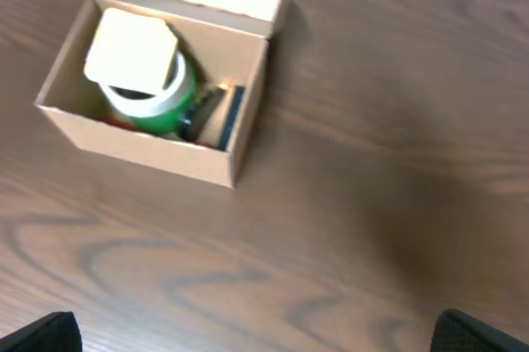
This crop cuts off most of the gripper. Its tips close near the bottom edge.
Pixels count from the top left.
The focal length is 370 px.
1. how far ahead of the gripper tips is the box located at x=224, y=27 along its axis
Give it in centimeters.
34.3 cm
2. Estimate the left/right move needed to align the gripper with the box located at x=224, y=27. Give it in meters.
left by 0.033 m
